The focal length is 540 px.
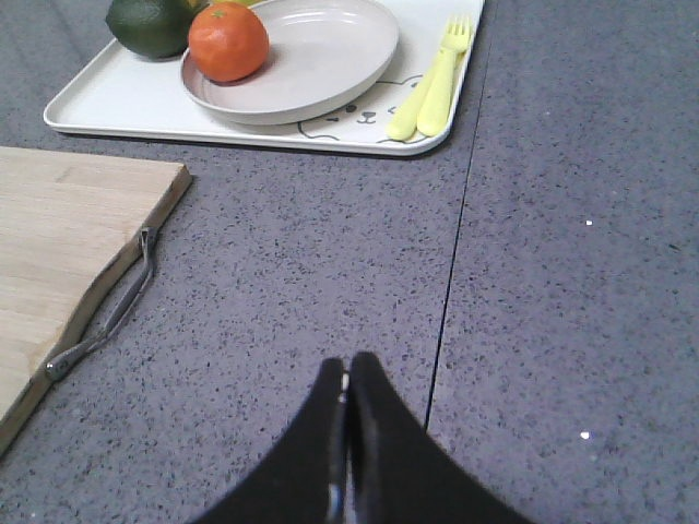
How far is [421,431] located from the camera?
8.3 cm

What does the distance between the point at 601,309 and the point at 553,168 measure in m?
0.119

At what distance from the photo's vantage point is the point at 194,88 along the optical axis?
1.578 ft

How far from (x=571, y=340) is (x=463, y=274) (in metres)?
0.071

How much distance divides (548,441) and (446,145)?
0.230 m

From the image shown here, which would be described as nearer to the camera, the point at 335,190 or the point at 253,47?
the point at 335,190

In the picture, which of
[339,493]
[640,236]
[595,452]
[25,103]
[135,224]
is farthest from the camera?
[25,103]

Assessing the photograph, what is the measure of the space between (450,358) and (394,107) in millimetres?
236

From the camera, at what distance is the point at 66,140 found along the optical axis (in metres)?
0.493

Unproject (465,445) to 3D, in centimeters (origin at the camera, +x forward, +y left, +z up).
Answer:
(26.2, -5.8, -9.5)

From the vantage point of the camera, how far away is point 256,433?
28.1cm

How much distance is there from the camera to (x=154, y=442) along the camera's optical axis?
0.287 meters

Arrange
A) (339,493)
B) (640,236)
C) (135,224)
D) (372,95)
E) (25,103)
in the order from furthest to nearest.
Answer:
(25,103) > (372,95) > (135,224) > (640,236) > (339,493)

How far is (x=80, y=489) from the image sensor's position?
27.6 centimetres

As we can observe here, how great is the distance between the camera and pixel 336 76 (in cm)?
49.1

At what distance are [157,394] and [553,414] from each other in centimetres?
21.2

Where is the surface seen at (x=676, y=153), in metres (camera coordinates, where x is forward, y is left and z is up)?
(0.371, -0.226, 0.066)

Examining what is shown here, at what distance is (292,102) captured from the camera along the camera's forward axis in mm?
473

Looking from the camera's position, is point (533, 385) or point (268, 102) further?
point (268, 102)

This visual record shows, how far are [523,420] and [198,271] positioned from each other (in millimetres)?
221

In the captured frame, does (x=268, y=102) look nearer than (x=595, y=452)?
No

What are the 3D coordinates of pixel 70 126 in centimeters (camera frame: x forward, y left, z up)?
(48.1, 24.4, 10.9)

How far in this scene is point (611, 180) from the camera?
36.3cm
